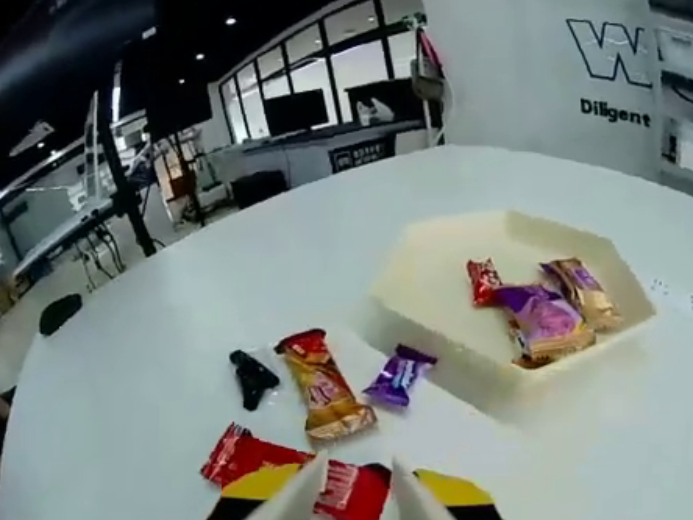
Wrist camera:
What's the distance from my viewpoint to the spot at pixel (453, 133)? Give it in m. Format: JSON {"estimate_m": 2.305}
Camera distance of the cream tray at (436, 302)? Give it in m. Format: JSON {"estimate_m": 0.229}
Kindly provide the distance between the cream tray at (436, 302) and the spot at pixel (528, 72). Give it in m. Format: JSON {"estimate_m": 2.463}
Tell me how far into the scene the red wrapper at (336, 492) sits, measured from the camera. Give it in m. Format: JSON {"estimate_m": 0.114}
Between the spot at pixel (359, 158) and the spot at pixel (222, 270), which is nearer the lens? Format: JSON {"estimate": "spot at pixel (222, 270)"}
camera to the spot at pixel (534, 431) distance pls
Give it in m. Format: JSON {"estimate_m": 0.129}
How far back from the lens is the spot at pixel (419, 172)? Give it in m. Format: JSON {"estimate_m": 0.654}
